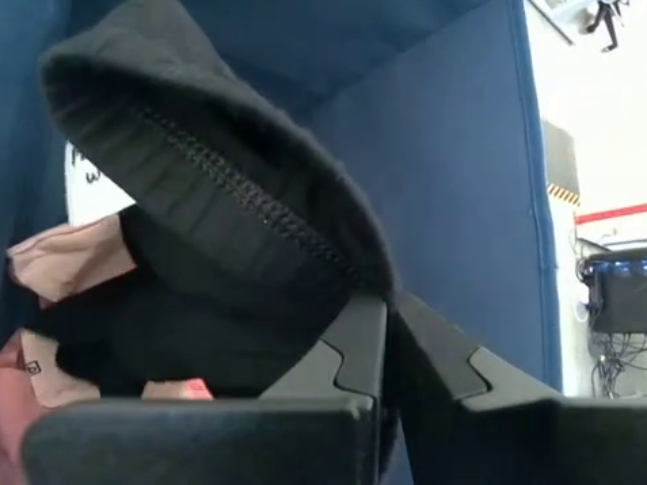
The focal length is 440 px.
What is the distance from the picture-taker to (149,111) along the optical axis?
0.13m

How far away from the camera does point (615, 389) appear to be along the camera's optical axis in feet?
6.60

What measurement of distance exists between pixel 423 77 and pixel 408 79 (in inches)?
0.54

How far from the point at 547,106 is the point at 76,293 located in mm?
2552

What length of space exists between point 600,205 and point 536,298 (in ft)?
8.57

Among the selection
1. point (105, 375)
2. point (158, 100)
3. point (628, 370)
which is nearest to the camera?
point (158, 100)

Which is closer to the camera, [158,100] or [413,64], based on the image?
[158,100]

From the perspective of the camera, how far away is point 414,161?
1.068 ft

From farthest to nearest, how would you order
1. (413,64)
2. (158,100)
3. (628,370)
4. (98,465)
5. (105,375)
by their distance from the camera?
(628,370) → (413,64) → (105,375) → (158,100) → (98,465)

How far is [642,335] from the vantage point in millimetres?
1960

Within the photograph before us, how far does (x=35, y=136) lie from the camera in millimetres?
300

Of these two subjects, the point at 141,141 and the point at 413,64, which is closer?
the point at 141,141

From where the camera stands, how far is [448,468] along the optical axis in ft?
0.19

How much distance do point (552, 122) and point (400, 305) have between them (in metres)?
2.60

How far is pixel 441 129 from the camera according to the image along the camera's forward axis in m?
0.31

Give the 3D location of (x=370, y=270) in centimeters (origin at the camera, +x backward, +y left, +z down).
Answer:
(-11.0, -1.2, 0.7)

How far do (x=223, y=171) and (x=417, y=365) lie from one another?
3.17 inches

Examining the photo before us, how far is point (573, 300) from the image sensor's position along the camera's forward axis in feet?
6.80

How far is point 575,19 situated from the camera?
8.850 feet

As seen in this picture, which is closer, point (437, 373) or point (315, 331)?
point (437, 373)

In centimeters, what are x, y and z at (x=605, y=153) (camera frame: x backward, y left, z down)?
(-260.6, -172.6, -54.4)

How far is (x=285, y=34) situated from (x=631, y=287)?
221.2 cm

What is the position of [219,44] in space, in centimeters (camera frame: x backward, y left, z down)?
(-35.0, 8.2, -15.7)
